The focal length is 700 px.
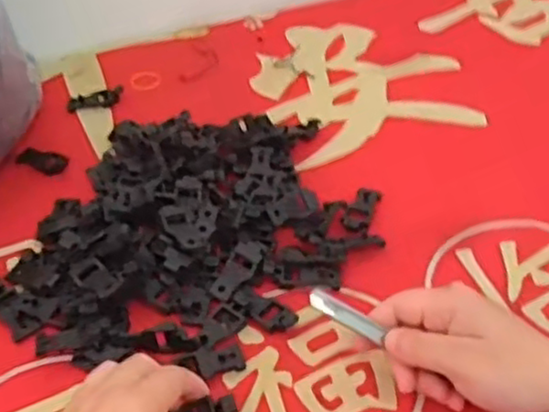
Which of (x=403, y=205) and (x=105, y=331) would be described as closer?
(x=105, y=331)

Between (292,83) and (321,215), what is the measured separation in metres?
0.21

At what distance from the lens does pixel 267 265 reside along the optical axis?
1.646 ft

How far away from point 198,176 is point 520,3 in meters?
0.47

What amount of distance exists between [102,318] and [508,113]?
414 millimetres

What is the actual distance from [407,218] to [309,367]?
157 millimetres

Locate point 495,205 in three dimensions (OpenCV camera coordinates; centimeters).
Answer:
(17.6, 0.0, 55.2)

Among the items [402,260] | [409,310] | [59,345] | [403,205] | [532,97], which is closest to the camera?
[409,310]

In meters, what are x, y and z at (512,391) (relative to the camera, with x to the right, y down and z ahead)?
(0.128, 0.099, 0.372)

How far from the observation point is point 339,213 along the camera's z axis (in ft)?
1.79

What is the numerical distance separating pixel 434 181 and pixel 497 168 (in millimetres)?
57

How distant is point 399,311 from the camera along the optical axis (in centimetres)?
41.9

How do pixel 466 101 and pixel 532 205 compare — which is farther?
pixel 466 101

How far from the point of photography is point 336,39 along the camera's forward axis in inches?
29.86

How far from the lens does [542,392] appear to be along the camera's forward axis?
369mm

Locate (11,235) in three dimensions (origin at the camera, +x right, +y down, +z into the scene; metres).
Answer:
(-0.208, 0.024, 0.553)

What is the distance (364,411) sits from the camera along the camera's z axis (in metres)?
0.43

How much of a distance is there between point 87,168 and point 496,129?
1.194 feet

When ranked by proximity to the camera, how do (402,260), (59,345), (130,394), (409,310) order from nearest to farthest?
(130,394), (409,310), (59,345), (402,260)

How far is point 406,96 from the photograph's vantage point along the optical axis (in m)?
0.68

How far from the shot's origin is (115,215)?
538 mm

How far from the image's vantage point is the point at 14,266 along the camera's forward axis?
529 millimetres

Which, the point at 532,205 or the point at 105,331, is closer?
the point at 105,331
